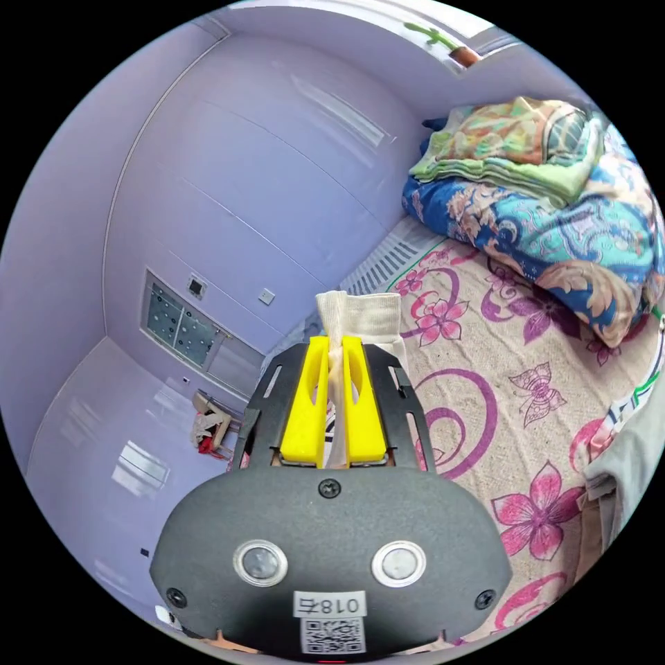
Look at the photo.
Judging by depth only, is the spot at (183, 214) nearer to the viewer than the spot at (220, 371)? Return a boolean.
True
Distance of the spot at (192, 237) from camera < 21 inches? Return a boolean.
False
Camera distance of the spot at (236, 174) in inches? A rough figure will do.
The distance between the lens and the spot at (236, 174) is 37 inches.
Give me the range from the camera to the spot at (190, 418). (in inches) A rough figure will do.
Seen from the camera, the spot at (190, 418) lies at a depth of 89 inches.
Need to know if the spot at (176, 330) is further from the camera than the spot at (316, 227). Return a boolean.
True
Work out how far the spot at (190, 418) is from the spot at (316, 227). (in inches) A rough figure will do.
From the spot at (190, 418) to the spot at (316, 227) it is 115 inches.
